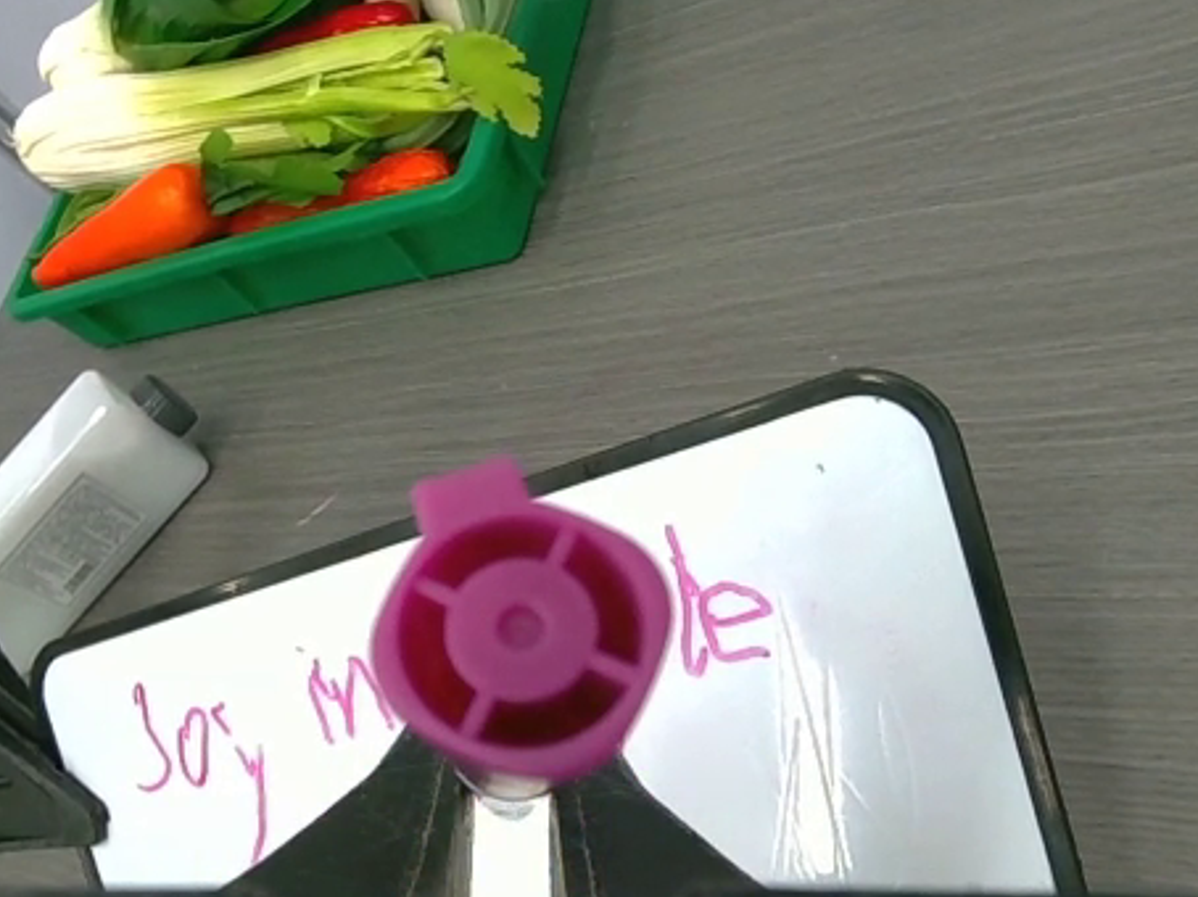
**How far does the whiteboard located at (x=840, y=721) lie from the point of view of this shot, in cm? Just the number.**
23.0

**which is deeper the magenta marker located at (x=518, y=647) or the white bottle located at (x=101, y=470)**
white bottle

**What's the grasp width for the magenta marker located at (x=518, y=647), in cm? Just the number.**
1.6

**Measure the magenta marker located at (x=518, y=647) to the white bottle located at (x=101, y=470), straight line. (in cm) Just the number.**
52.2

